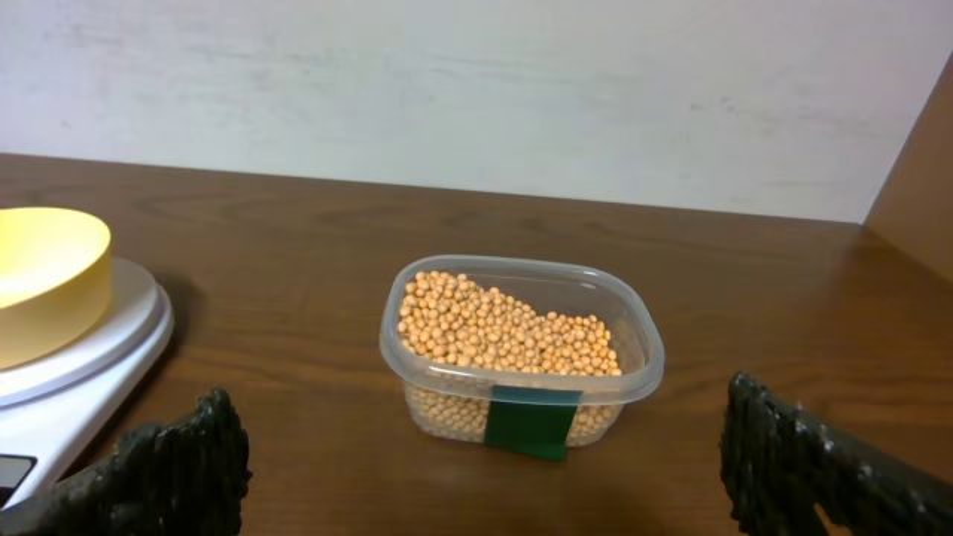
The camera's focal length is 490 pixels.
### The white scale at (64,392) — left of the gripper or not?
Yes.

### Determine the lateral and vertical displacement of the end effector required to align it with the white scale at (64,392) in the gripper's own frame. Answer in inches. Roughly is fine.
Move 9 inches to the left and 4 inches down.

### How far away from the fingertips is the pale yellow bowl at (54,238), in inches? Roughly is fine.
Distance is 14 inches.

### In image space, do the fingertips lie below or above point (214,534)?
The fingertips appear above point (214,534) in the image.

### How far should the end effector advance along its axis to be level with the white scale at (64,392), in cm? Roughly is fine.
That'd be 14 centimetres.

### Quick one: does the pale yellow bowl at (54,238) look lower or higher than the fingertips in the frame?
The pale yellow bowl at (54,238) is higher in the frame.

